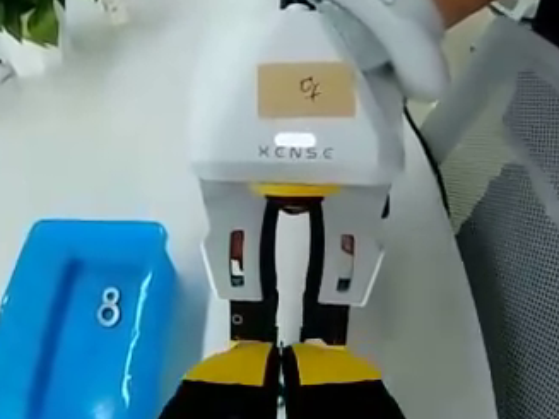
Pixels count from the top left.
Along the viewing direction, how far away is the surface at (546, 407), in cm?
About 17.4 centimetres
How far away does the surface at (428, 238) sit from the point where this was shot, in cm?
About 28.6 centimetres
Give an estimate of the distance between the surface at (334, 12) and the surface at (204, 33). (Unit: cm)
About 55.5 centimetres
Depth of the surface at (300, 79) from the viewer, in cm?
About 8.9 centimetres
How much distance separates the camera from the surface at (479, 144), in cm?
About 32.5 centimetres
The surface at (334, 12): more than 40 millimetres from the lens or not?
Yes
